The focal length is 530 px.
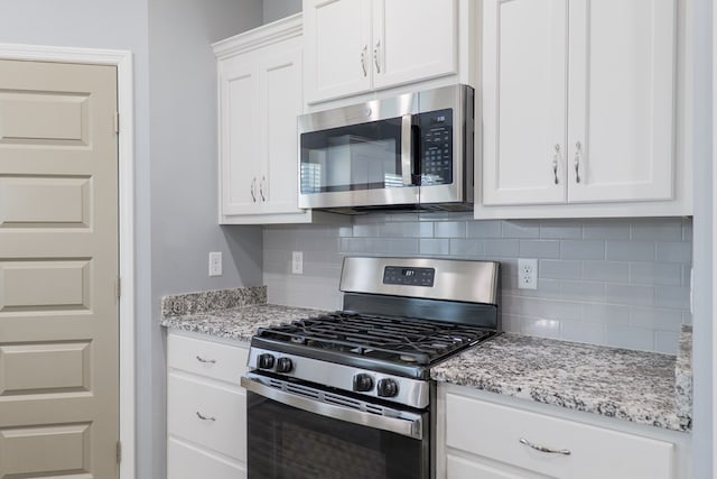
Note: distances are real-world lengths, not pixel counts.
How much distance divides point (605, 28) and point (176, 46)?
6.21 ft

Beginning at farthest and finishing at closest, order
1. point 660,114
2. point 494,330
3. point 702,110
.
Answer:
point 494,330, point 660,114, point 702,110

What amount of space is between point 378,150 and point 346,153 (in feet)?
0.52

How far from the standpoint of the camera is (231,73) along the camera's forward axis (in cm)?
257

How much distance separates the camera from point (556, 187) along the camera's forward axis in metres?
1.62

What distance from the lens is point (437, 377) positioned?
153cm

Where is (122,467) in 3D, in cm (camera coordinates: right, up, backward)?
(-110, -106, -245)

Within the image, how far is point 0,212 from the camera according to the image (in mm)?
2256

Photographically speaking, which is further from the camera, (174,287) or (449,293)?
(174,287)

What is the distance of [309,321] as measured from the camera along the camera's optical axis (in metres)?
2.22

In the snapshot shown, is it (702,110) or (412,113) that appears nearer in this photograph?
(702,110)

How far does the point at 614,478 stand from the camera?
1.26 m

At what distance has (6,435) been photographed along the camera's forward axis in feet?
7.59

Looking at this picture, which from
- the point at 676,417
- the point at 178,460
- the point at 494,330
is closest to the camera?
the point at 676,417

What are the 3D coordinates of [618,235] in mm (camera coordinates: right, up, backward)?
(892, 15, -1803)

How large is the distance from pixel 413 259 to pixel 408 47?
85 cm

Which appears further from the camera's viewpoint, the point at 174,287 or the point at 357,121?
the point at 174,287

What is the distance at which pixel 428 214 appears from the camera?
89.3 inches

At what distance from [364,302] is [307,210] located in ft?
1.60

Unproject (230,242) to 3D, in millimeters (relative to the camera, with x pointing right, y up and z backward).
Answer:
(-670, -18, -2748)

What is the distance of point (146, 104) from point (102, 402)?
1.38m

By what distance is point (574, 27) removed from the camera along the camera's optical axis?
158 cm

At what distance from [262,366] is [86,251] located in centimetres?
106
